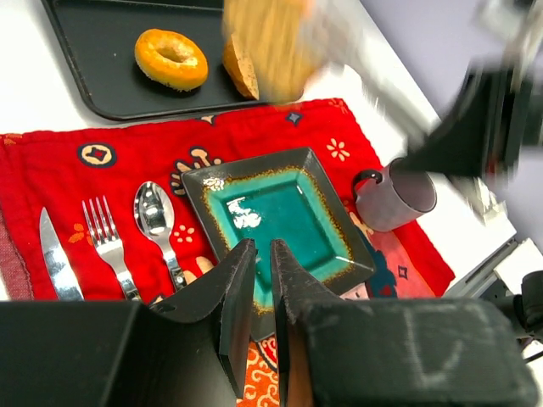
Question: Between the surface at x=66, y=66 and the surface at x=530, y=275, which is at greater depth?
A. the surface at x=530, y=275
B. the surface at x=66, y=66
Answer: A.

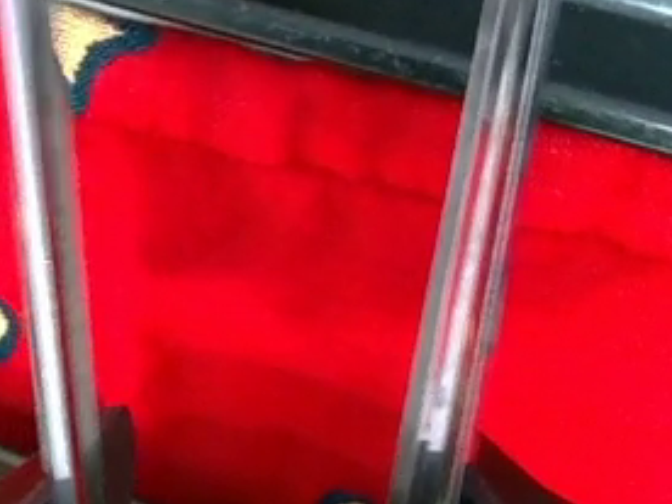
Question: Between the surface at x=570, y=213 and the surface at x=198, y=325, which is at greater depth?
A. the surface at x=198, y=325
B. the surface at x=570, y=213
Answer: A.

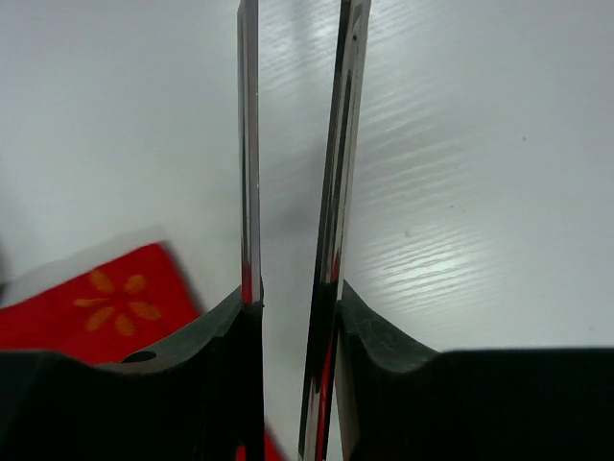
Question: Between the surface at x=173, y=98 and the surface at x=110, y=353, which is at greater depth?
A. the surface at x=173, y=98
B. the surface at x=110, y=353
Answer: B.

